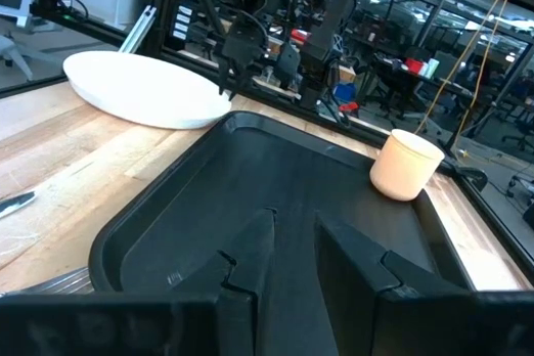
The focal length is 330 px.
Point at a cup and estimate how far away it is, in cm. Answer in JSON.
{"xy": [408, 160], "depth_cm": 49.4}
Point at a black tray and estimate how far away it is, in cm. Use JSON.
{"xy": [258, 166], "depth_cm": 46.4}
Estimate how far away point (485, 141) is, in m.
3.503
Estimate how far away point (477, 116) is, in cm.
322.7
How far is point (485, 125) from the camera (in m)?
3.441
